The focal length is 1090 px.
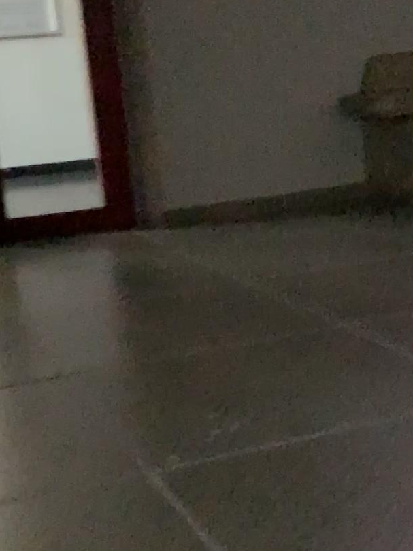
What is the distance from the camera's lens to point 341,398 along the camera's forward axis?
2.18 metres

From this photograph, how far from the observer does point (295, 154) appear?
15.7 feet

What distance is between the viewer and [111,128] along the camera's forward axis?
4.53m

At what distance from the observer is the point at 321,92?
4.79m

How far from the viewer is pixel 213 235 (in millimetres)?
4265

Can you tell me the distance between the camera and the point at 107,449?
202 cm

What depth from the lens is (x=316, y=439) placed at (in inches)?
77.5

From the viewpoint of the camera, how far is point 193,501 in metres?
1.75

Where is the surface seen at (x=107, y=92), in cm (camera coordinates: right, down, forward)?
(-40, -74, 448)

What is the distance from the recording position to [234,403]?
7.23 feet

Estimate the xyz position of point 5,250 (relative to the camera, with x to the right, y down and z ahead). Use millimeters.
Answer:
(-764, -92, 4198)
